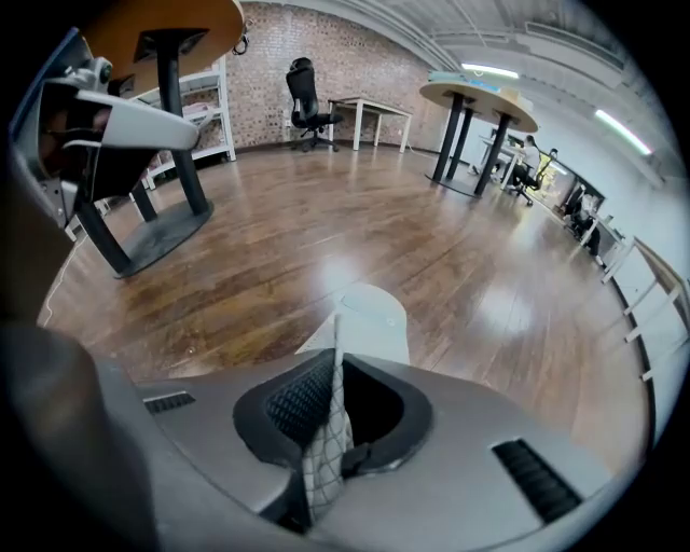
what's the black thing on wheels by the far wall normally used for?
sitting on at a desk
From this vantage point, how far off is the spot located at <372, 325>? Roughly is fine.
around 155 mm
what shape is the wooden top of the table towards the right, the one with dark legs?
it has a rounded top with curved edges.
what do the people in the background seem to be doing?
they seem to be sitting and working at desks.
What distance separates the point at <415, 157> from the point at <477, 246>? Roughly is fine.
around 2547 mm
